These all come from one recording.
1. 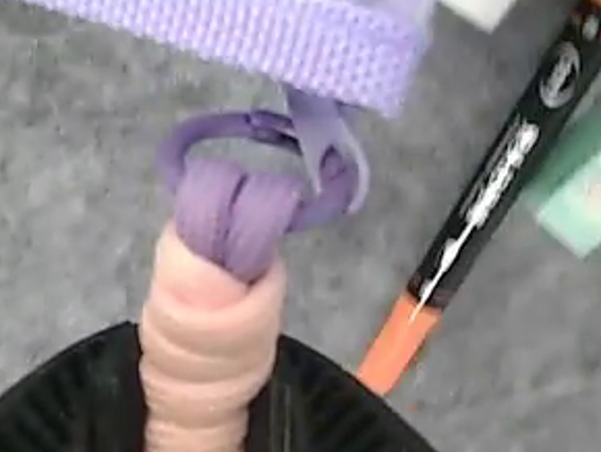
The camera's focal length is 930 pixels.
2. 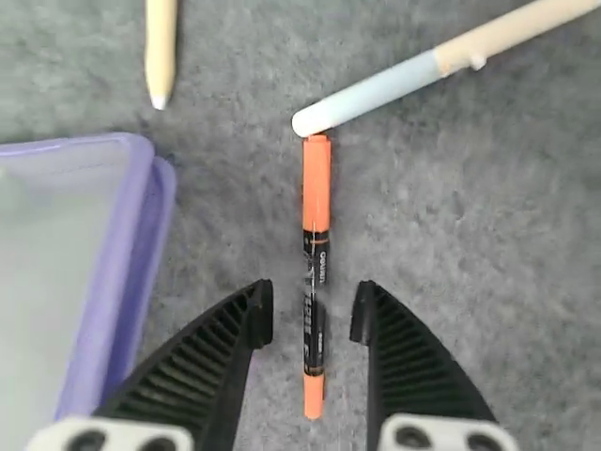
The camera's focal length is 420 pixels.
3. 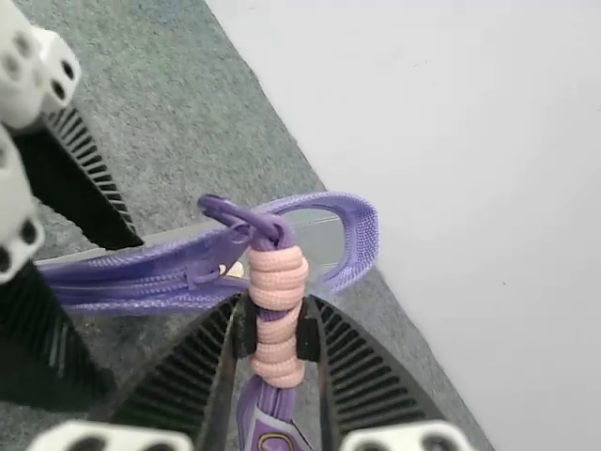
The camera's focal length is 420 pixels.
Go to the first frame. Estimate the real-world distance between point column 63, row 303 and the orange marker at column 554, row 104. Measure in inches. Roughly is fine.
5 in
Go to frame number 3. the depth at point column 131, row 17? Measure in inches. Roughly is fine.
18 in
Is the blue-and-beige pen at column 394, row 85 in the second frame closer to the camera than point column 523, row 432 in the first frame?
yep
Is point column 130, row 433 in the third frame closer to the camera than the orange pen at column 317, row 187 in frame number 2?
yep
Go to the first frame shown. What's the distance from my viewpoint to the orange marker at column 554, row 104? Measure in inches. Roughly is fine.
8 in
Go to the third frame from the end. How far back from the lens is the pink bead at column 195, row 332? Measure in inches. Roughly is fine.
4 in
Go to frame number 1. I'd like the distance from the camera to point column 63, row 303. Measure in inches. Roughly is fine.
9 in
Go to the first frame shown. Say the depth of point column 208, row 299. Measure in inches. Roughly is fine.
4 in
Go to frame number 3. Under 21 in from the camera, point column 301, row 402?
yep
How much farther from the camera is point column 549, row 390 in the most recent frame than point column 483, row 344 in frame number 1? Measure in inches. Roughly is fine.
10 in
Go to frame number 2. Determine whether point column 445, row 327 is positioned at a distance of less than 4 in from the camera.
nope
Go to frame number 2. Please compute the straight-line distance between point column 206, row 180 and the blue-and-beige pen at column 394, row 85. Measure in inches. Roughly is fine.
4 in
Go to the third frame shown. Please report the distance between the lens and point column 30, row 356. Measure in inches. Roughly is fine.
4 in
